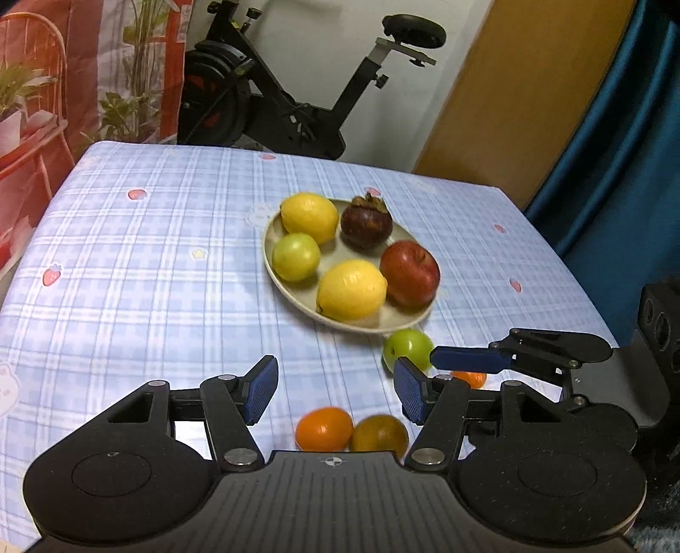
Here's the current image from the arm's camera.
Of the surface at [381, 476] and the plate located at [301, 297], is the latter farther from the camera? Yep
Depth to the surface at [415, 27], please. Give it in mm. 611
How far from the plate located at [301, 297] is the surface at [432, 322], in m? 0.140
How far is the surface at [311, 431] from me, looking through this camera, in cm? 19.2
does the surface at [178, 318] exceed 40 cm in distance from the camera Nope
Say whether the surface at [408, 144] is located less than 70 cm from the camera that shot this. Nope
